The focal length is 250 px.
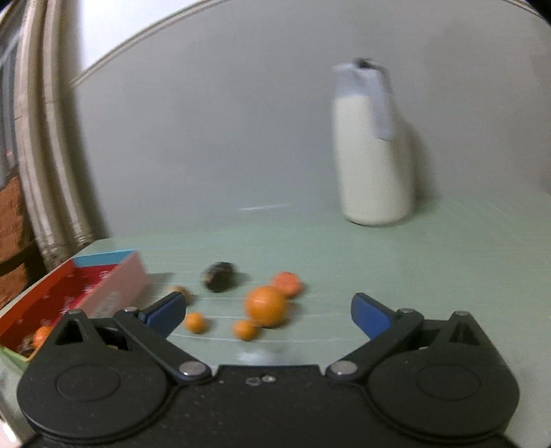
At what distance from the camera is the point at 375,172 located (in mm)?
357

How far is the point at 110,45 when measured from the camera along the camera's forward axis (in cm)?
50.2

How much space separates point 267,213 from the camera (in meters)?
0.572

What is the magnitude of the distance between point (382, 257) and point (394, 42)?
43.4cm

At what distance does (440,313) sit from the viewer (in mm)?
191

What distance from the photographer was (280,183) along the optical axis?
0.540m

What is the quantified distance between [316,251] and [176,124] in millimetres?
443

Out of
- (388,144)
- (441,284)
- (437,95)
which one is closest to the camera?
(441,284)

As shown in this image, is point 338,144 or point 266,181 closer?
point 338,144

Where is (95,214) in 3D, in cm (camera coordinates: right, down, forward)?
(-57.8, -6.9, 71.5)

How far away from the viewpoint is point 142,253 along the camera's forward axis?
19.49 inches

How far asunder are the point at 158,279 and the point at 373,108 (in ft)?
1.295

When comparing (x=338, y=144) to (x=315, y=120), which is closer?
(x=338, y=144)

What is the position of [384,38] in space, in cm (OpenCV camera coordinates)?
(23.2, -39.6, 36.6)

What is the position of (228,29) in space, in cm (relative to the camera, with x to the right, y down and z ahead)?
(-9.0, -45.4, 42.9)

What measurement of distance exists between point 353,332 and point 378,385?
0.173 meters

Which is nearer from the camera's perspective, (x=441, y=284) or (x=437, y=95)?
(x=441, y=284)

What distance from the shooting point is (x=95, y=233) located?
728 millimetres

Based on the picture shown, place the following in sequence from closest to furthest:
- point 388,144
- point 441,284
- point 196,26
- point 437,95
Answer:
1. point 441,284
2. point 388,144
3. point 437,95
4. point 196,26

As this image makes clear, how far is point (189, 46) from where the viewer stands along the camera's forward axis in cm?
46.1

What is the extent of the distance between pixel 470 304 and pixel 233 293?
0.267m

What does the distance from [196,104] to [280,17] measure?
277 millimetres

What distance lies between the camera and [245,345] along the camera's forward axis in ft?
0.718
